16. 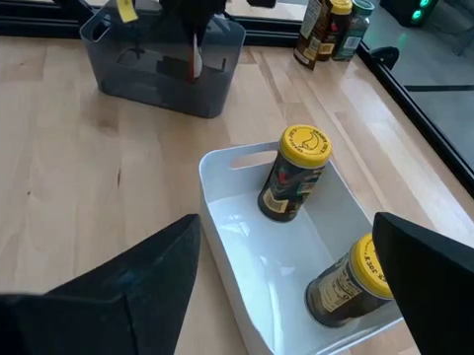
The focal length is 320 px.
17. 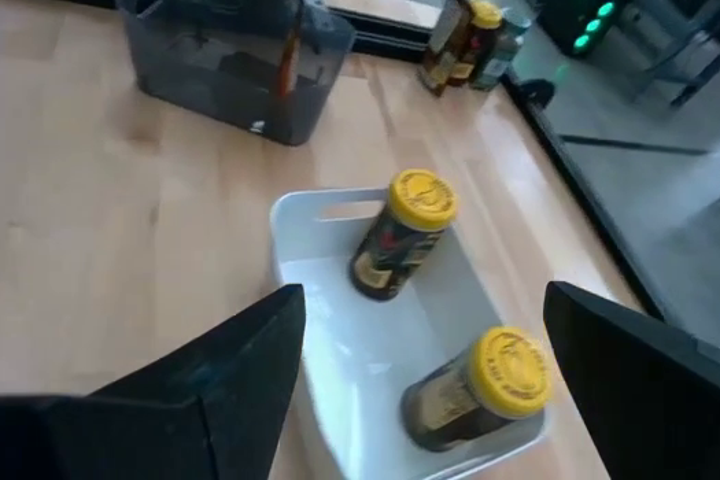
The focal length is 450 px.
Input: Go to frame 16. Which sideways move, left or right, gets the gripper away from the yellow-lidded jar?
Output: left
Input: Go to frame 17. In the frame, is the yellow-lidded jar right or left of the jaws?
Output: right
